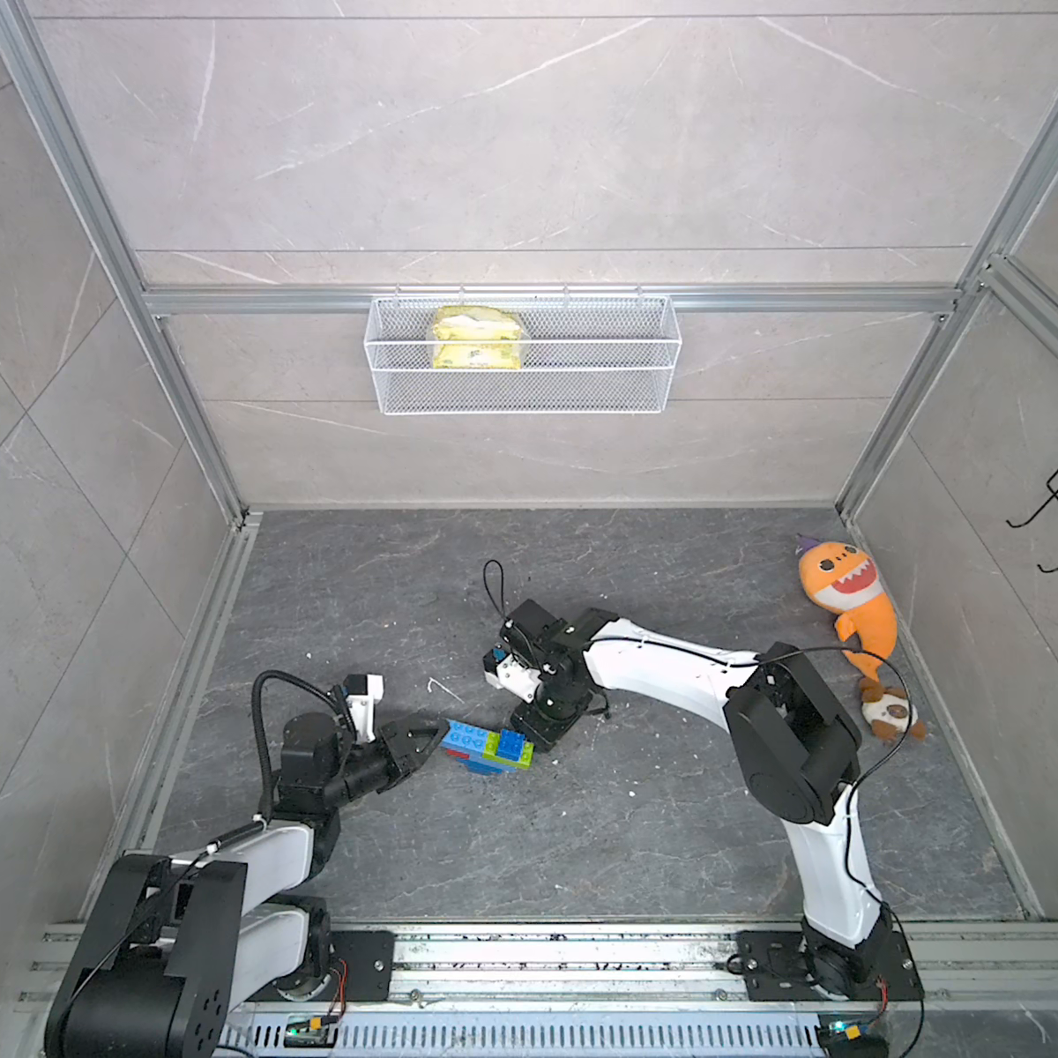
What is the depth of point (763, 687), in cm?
56.6
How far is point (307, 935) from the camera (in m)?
0.650
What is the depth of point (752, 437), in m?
1.145
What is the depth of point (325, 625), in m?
1.069
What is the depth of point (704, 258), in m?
0.907
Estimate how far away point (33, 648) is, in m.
0.758
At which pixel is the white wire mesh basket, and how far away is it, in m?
(424, 355), 0.907 m
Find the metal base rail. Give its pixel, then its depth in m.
(684, 989), 0.741 m
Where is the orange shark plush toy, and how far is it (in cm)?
(844, 581), 101.9 cm
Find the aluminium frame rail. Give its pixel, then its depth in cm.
(150, 292), 93.0 cm
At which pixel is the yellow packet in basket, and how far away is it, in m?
(451, 323), 0.880 m
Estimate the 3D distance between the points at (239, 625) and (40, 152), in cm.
67.7
